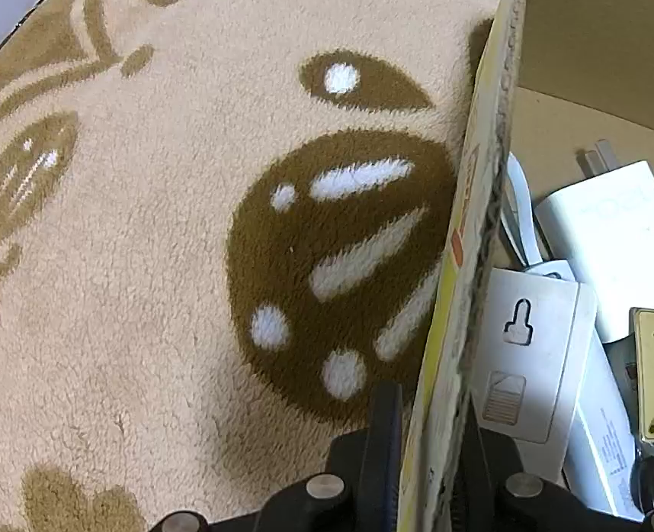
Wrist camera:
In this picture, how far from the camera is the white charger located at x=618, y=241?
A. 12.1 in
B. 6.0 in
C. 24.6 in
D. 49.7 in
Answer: B
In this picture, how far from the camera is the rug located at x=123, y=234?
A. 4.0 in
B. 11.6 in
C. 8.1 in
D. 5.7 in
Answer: C
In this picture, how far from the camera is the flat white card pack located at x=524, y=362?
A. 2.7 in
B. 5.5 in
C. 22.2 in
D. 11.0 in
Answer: B
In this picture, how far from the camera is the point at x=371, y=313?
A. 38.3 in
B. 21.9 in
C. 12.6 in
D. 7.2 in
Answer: D
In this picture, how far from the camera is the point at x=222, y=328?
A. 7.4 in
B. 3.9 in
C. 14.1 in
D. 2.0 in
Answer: A
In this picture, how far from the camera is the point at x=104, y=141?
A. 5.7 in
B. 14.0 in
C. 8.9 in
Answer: C
